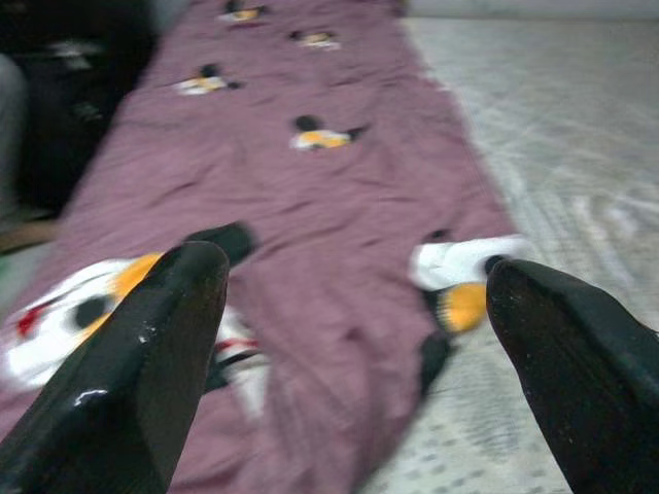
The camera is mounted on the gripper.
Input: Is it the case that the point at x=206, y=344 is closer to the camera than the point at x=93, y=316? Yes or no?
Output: Yes
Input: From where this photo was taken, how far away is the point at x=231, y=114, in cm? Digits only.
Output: 78.2
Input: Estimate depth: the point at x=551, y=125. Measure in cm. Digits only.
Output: 80.6
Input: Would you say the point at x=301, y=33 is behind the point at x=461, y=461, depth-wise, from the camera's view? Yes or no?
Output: Yes
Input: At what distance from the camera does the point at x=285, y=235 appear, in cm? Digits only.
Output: 52.8
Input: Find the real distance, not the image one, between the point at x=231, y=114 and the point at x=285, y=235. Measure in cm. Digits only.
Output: 36.8
